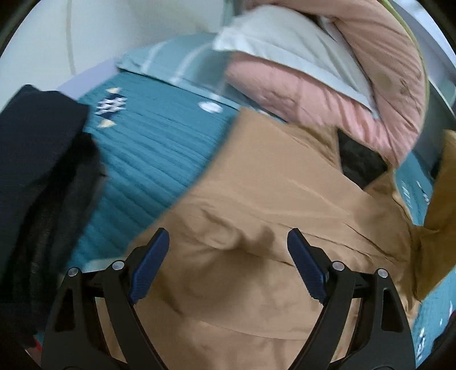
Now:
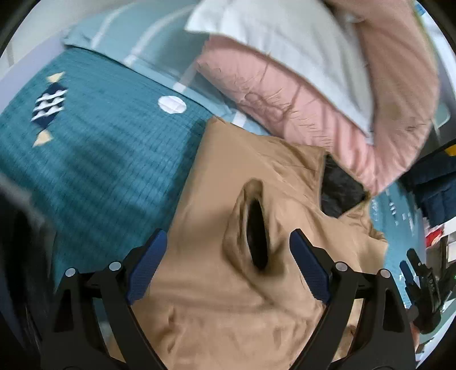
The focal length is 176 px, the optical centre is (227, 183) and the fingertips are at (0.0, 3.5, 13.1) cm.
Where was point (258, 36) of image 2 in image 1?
[261, 48]
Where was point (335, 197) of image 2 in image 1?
[356, 169]
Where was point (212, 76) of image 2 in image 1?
[236, 82]
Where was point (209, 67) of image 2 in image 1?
[233, 76]
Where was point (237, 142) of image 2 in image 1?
[259, 125]
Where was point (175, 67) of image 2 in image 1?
[211, 83]
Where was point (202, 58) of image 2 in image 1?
[227, 70]
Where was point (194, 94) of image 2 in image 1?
[226, 101]
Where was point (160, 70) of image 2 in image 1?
[198, 86]
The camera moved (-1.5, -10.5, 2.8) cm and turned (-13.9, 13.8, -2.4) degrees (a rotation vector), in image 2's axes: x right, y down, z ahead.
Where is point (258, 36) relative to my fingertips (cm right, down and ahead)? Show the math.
Match in image 1: (261, 48)
Lens distortion: too large to triangulate
Depth by eye ≈ 14.9 cm
Right of the camera ≈ 3.7 cm
Down from the camera ≈ -17.3 cm
From the fingertips = (right, down, depth) - fingertips = (3.7, -17.3, 14.9) - (0.0, 3.5, 13.1) = (3.7, -20.8, 1.8) cm
If I closed now, would that point be between the fingertips? no
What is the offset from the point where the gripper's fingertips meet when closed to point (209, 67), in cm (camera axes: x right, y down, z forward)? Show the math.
Match in image 1: (233, 76)
Lens distortion: too large to triangulate
Depth by eye ≈ 19.0 cm
Right of the camera ≈ -2.4 cm
Down from the camera ≈ -15.1 cm
From the fingertips = (right, down, depth) - fingertips = (-2.4, -15.1, 19.0) - (0.0, 3.5, 13.1) = (-2.4, -18.6, 5.9) cm
If I closed now, would that point be between the fingertips? no
